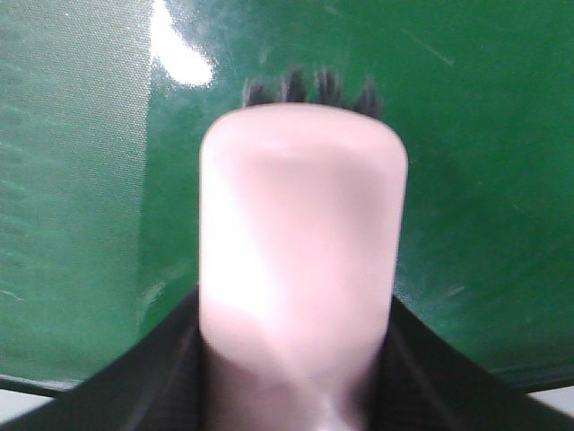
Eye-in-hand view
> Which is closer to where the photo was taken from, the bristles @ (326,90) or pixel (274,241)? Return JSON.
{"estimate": "pixel (274,241)"}
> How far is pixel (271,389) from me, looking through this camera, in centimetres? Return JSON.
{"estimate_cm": 9.3}
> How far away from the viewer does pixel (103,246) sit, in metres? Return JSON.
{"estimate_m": 0.237}
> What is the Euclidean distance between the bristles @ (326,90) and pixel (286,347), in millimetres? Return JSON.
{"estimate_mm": 140}
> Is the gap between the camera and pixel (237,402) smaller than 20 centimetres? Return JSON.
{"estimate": true}
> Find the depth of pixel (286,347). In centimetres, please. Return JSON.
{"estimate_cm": 9.2}
